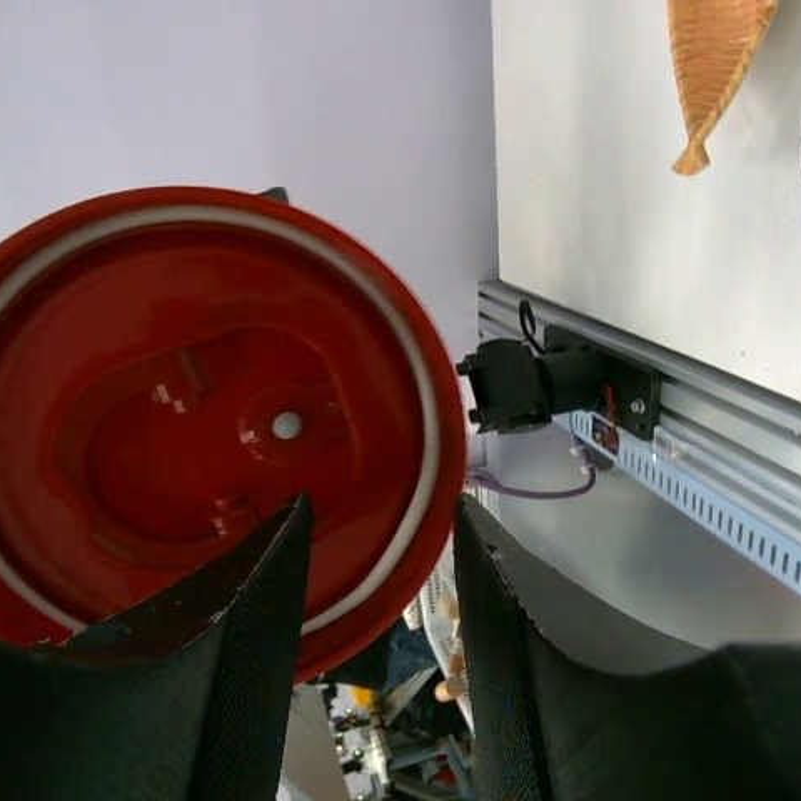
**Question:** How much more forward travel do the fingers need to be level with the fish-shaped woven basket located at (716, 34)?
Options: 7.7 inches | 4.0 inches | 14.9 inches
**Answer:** 14.9 inches

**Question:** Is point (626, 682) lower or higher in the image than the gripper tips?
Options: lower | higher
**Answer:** lower

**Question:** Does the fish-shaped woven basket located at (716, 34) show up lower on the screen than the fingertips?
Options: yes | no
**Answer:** no

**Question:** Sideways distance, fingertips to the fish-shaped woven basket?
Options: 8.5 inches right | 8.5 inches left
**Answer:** 8.5 inches right

